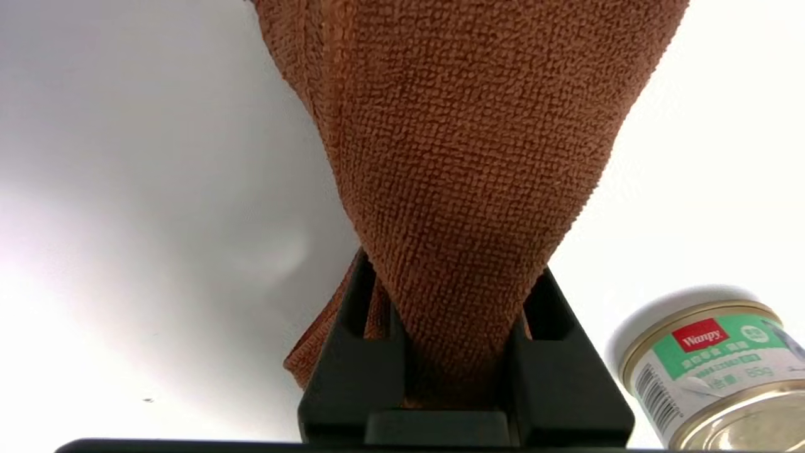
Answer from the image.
Input: Could you tell me whether the green label @ <711, 345> would fit into a gap 4 centimetres wide? True or false?
Output: true
Input: If you measured from the camera, would the big brown cloth towel @ <468, 95> or the green label @ <711, 345> be closer? Answer in a sentence.
Output: Of the big brown cloth towel @ <468, 95> and the green label @ <711, 345>, the camera is closer to the big brown cloth towel.
Input: The green label @ <711, 345>: how long? (in centimetres) Answer in a sentence.
Output: Along its longest axis, the green label @ <711, 345> measures 4.3 centimetres.
Input: Compute the norm of the vector from the big brown cloth towel @ <468, 95> to the green label @ <711, 345>. (in centimetres) Reply in plain English.
Output: Straight-line distance, the big brown cloth towel @ <468, 95> to the green label @ <711, 345>: 14.2 centimetres.
